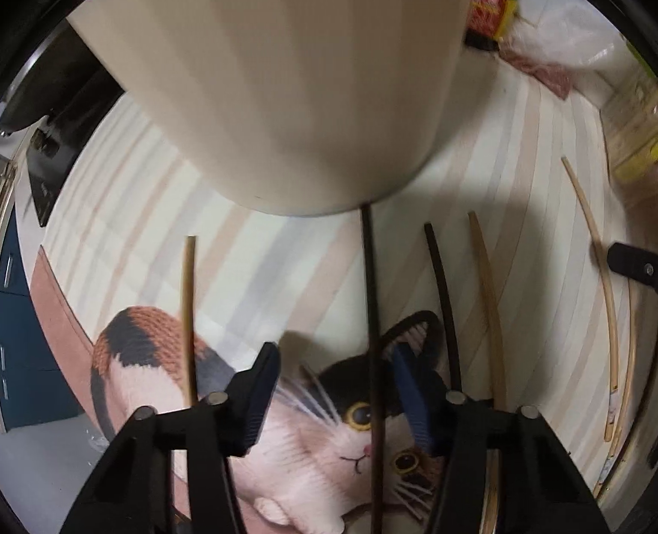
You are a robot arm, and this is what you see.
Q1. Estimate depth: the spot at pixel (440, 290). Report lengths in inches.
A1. 5.0 in

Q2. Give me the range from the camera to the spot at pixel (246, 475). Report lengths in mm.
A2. 116 mm

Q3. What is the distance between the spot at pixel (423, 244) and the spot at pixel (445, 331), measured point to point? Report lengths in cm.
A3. 4.7 cm

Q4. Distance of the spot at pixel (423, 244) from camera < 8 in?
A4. yes

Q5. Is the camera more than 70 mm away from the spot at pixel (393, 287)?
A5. yes

